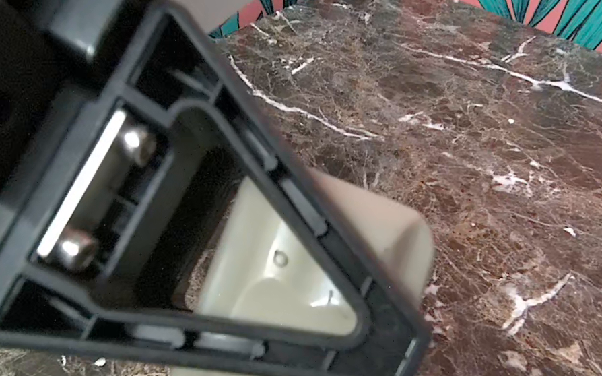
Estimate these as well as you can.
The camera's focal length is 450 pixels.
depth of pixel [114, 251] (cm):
8.6
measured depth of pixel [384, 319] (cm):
8.9
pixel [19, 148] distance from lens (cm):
8.0
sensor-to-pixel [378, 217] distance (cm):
10.3
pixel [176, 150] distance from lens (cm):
9.0
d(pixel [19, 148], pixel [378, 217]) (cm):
7.1
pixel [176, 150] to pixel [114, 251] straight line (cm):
2.1
